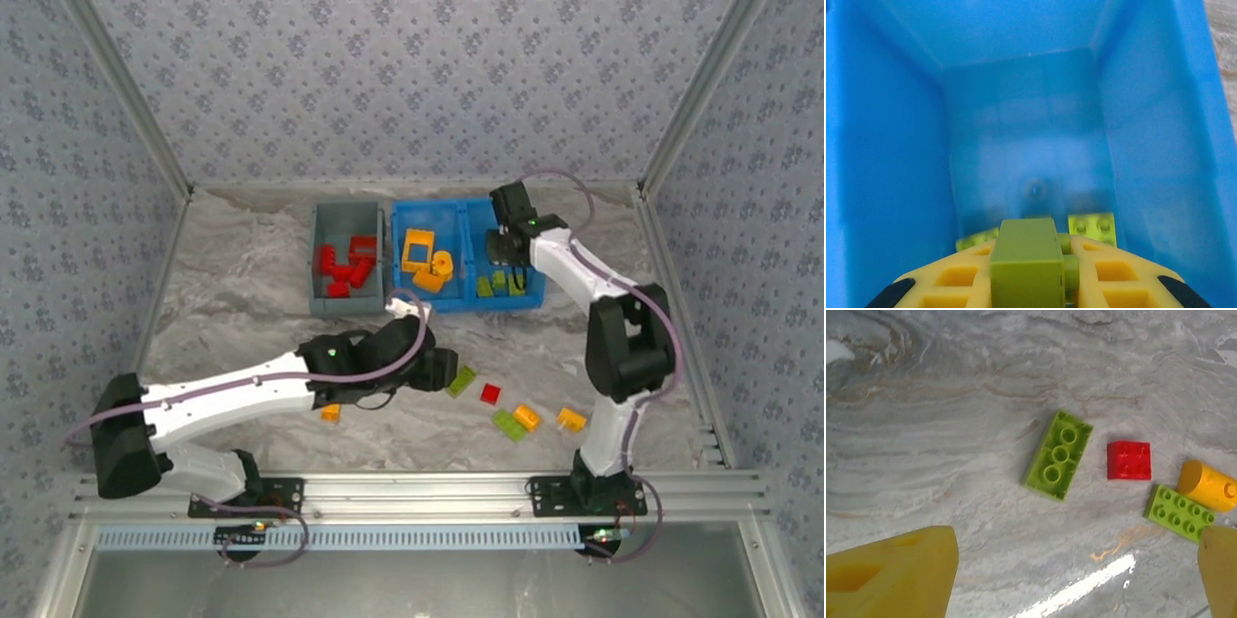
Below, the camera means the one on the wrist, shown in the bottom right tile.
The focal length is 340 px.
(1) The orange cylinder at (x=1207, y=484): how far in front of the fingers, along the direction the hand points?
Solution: 16.6 cm from the fingertips.
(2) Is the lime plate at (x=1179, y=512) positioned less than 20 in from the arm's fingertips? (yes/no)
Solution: Yes
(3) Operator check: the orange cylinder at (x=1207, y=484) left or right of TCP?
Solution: Right, that's it.
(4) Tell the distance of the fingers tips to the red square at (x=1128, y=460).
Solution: Around 19.0 cm, I'd say.
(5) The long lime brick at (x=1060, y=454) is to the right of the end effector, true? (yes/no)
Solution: No
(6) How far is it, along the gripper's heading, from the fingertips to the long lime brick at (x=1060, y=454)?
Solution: 15.6 cm along the approach axis.
